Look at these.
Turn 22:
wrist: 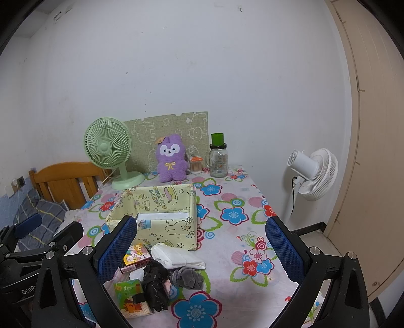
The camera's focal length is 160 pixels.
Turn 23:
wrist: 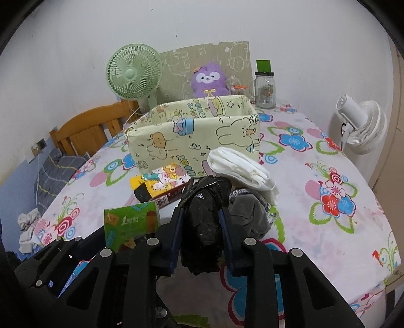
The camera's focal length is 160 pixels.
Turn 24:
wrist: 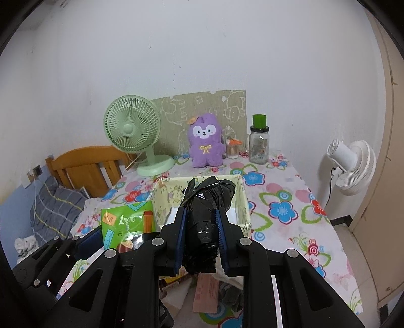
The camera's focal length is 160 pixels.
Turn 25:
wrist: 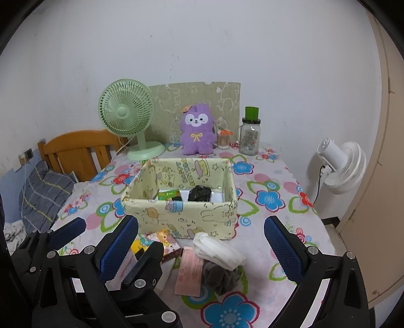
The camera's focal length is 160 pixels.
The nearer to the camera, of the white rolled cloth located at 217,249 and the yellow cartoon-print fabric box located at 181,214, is the white rolled cloth.
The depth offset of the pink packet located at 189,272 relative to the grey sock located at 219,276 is 4.2 centimetres.
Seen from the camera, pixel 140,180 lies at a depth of 30.9 centimetres.
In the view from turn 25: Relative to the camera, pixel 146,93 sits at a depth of 44.5 centimetres.
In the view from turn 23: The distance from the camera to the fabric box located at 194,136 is 19.8 centimetres.
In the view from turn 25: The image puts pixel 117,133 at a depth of 50.8 centimetres.
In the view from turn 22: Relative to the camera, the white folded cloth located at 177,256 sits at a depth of 23.9 centimetres.
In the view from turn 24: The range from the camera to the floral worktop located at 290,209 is 34.8 centimetres.
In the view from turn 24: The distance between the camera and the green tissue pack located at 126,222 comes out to 11.5 centimetres.
